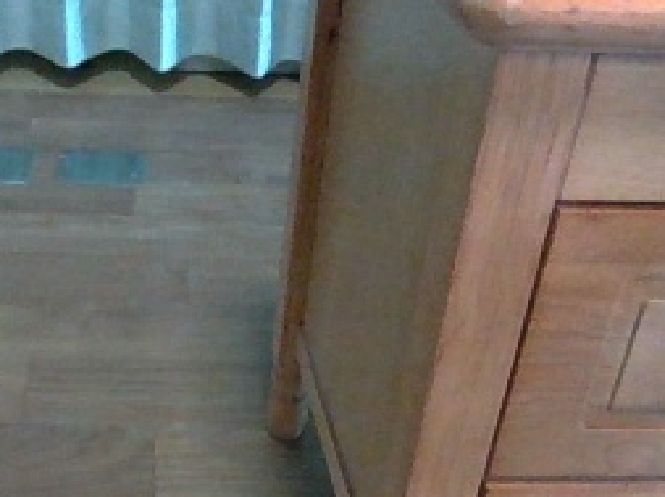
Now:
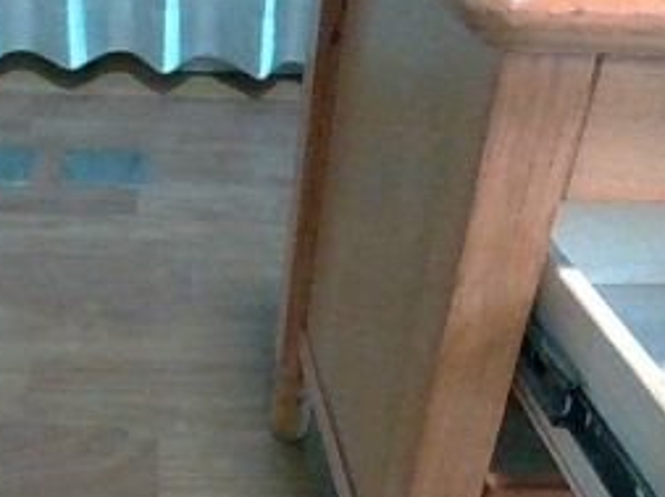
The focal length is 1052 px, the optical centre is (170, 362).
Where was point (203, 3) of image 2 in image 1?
[201, 2]
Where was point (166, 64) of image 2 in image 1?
[164, 63]
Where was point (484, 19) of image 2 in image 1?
[479, 18]
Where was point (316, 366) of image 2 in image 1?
[314, 365]
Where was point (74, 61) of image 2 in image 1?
[72, 60]
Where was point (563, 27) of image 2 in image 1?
[558, 26]
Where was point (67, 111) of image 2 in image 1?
[64, 110]
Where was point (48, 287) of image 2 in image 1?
[46, 287]
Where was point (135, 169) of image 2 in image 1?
[132, 168]
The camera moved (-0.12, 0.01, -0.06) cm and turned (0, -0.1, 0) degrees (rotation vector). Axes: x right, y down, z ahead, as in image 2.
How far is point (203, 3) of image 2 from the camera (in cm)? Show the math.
Same point in image 1: (201, 2)
Lens distortion: small
Without the rotation = (201, 2) rotated by (0, 0.1, 0) degrees = (203, 2)
Shift in y = 2 - 3 = -1 px, too small to triangulate
Depth by eye ≈ 181.3 cm
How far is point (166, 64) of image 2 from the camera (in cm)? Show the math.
Same point in image 1: (164, 63)
Lens distortion: small
Without the rotation = (164, 63) rotated by (0, 0.1, 0) degrees = (166, 63)
Shift in y = 63 - 64 = -1 px, too small to triangulate
Depth by eye ≈ 184.5 cm
